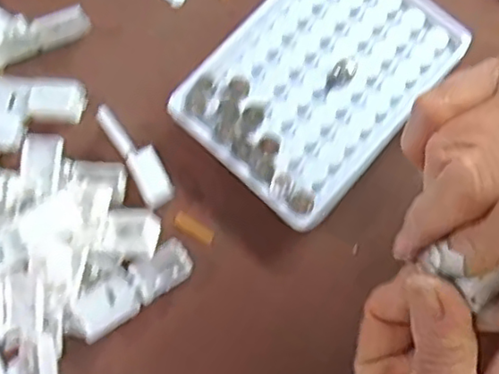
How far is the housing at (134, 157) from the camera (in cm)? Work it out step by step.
Opposite edges: (104, 104), (162, 206)
Actual size ≈ 6.0 cm
Apparent size = sqrt((162 - 104)^2 + (206 - 104)^2) = 117 px
Focal length ≈ 630 px
Depth = focal length * actual size / apparent size = 630 * 6.0 / 117 = 32.3 cm
